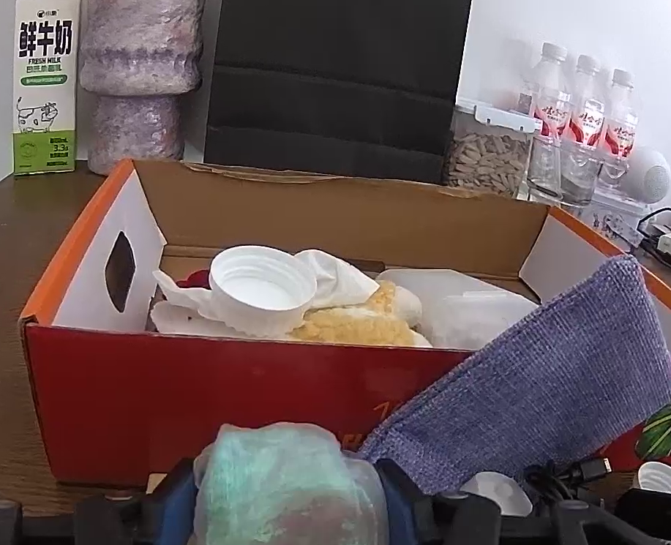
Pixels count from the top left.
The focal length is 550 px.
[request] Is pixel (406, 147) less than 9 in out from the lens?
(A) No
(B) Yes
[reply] (A) No
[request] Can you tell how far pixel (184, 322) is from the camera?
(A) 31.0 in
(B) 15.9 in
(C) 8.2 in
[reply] (C) 8.2 in
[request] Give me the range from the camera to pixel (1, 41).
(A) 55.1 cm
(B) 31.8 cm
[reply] (A) 55.1 cm
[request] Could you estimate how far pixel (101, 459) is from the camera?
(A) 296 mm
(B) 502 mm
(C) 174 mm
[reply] (C) 174 mm
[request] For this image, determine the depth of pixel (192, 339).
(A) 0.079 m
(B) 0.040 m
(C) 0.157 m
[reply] (C) 0.157 m
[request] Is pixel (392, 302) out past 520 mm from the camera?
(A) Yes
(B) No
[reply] (B) No
